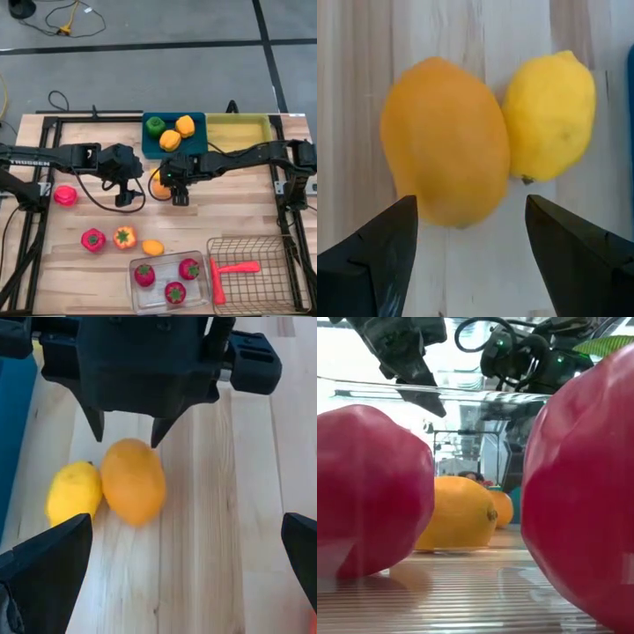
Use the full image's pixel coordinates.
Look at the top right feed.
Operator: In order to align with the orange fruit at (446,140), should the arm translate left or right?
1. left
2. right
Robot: 1
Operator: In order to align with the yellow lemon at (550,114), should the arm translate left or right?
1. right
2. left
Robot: 1
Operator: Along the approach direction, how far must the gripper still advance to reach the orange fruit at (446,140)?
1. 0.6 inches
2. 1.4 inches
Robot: 1
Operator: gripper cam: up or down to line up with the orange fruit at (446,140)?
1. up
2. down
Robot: 1
